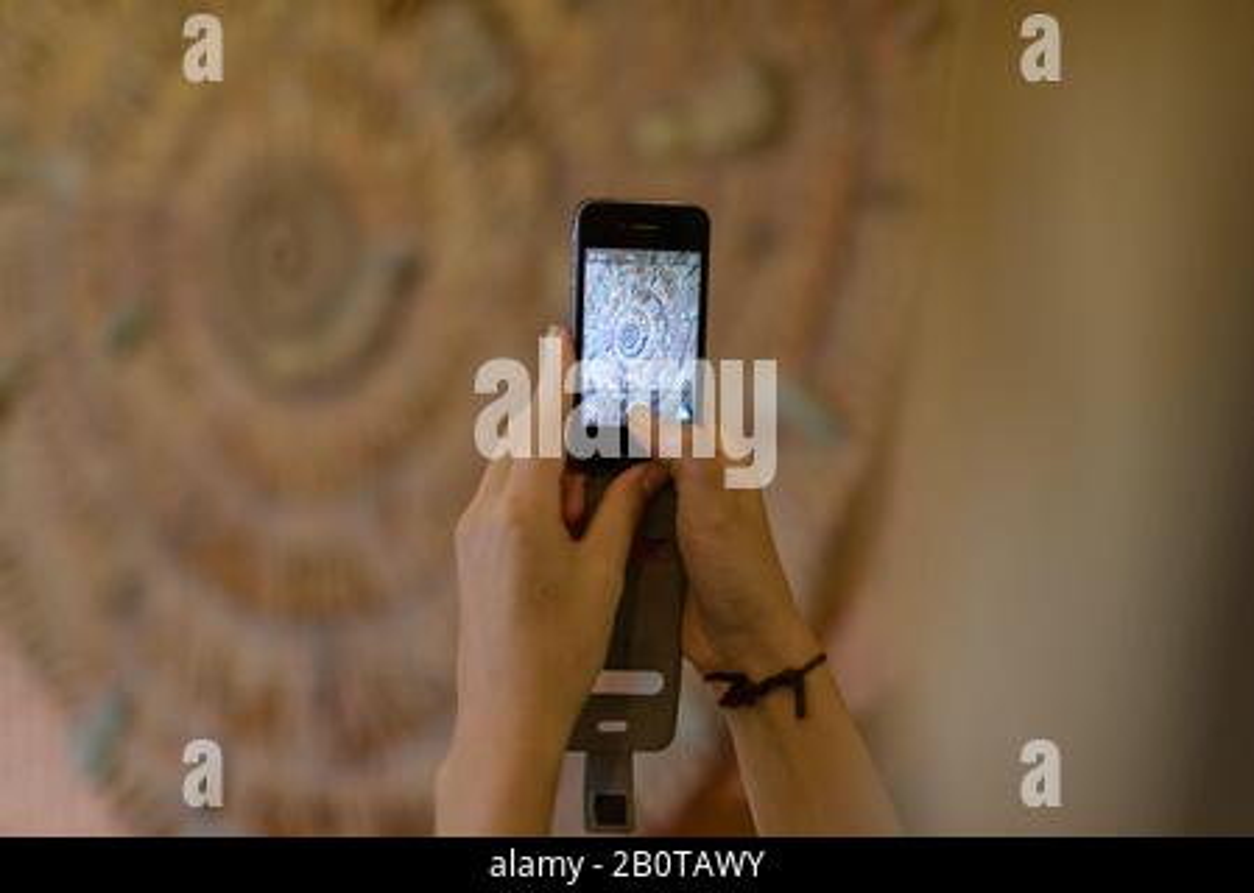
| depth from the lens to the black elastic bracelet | 92 centimeters. |
